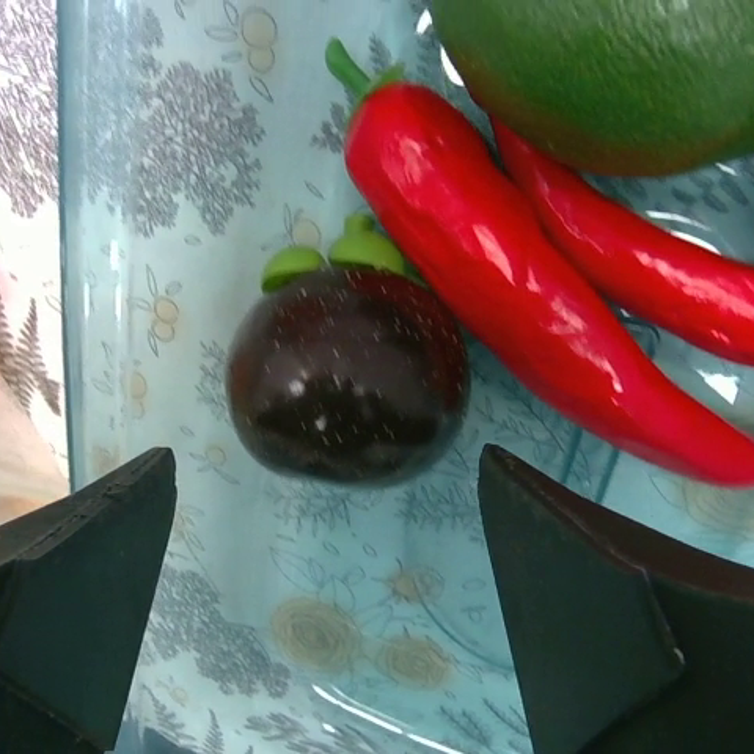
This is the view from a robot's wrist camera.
> In the camera image, which one lacks the other on its right side: the dark round fruit at (351, 376) or the green fruit at (630, 87)?
the green fruit
> If the image were rotated 180 degrees, which side of the dark round fruit at (351, 376) would the green fruit at (630, 87) be on, left or right?
left
